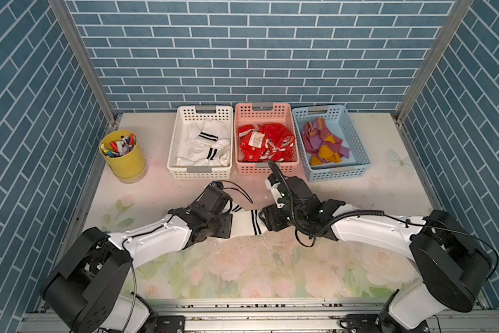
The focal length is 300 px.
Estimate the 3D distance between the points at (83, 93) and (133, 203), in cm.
43.3
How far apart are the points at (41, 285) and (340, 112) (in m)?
1.122
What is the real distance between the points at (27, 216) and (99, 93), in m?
0.524
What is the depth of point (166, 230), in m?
0.577
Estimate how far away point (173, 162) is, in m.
1.047
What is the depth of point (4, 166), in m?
0.712
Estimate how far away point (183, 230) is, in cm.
60.8
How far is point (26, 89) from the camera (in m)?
0.783
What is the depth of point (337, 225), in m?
0.611
